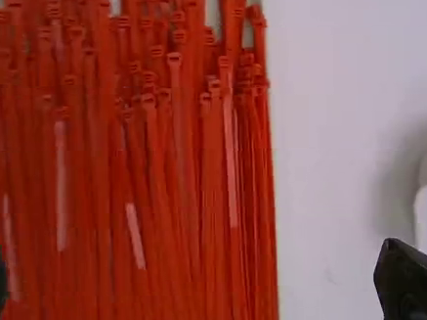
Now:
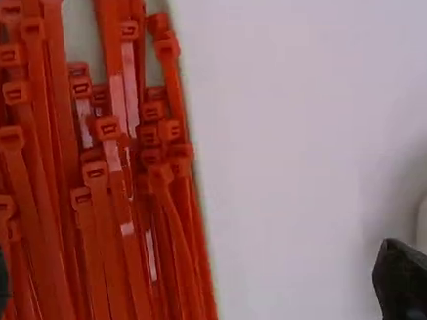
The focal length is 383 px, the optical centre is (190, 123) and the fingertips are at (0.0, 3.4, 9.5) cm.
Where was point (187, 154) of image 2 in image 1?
[265, 84]
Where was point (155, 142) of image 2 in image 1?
[248, 76]
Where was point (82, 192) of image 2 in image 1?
[206, 95]
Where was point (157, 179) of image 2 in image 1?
[248, 94]
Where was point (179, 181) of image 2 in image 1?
[260, 97]
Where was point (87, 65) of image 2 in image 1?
[213, 28]
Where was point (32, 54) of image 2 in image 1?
[190, 16]
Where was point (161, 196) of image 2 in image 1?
[249, 105]
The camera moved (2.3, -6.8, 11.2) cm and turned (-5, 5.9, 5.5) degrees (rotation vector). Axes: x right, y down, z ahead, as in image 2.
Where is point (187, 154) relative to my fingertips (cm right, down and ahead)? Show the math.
Same point in image 1: (265, 84)
Lens distortion: small
With the camera's turn undone = (265, 84) rotated by (5, -5.9, -5.5) degrees = (220, 46)
Parallax in y = 46 - 154 = -108 px
Pixels from centre = 46 - 123 = -77 px
Depth = (focal length * move down - pixels from centre * move ahead) / parallax = (383 * (-6.8) - (-77) * 11.2) / (-108) = (-2604.4 - (-862.4)) / (-108) = -1742 / (-108) = 16.1 cm
Right of the camera = (x - centre x) * depth / focal length = (187 - 190) * 16.1 / 383 = -0.1 cm
Down from the camera = (y - centre y) * depth / focal length = (154 - 123) * 16.1 / 383 = 1.3 cm
Offset = (right, down, depth) - fingertips = (-0.1, 1.3, 16.1) - (0.0, 3.4, 9.5) = (-0.1, -2.1, 6.6) cm
Would closing now pinch that exact spot? no
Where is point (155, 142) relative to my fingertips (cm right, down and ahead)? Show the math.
Same point in image 1: (248, 76)
Lens distortion: small
With the camera's turn undone = (248, 76) rotated by (5, -5.9, -5.5) degrees = (202, 39)
Parallax in y = 39 - 142 = -103 px
Pixels from centre = 39 - 123 = -84 px
Depth = (focal length * move down - pixels from centre * move ahead) / parallax = (383 * (-6.8) - (-84) * 11.2) / (-103) = (-2604.4 - (-940.8)) / (-103) = -1663.6 / (-103) = 16.2 cm
Right of the camera = (x - centre x) * depth / focal length = (155 - 190) * 16.2 / 383 = -1.5 cm
Down from the camera = (y - centre y) * depth / focal length = (142 - 123) * 16.2 / 383 = 0.8 cm
Offset = (right, down, depth) - fingertips = (-1.5, 0.8, 16.2) - (0.0, 3.4, 9.5) = (-1.5, -2.6, 6.7) cm
Would closing now pinch that exact spot? no
